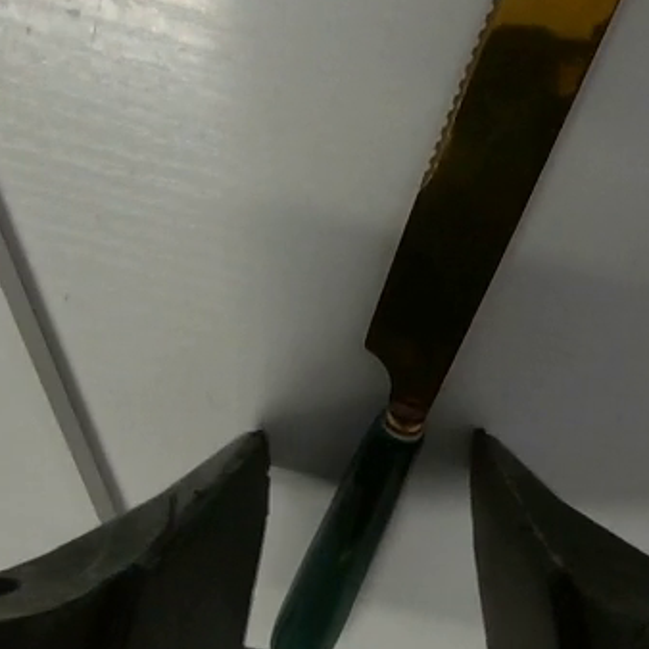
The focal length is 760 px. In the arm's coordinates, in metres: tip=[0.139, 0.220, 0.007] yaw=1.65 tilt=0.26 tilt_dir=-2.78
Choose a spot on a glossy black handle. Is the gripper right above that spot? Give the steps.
Glossy black handle: at (336, 559)
Spot straight below the gripper: (366, 452)
Gap right in the picture ≈ -0.006 m
Gap up in the picture ≈ -0.023 m
Picture right, in the arm's axes = (cos(yaw), sin(yaw)) = (cos(1.65), sin(1.65)) = (-0.079, 0.997)
Picture up, in the arm's axes = (-sin(yaw), cos(yaw)) = (-0.997, -0.079)
Move = gap right * picture right + gap up * picture up = -0.006 * (-0.079, 0.997) + (-0.023) * (-0.997, -0.079) = (0.023, -0.004) m
Goal = tip + move = (0.139, 0.220) + (0.023, -0.004) = (0.162, 0.216) m
Length of the move = sqrt(0.023^2 + (-0.004)^2) = 0.023 m
Lined up (within 0.02 m)? 0.023 >= 0.02, so no
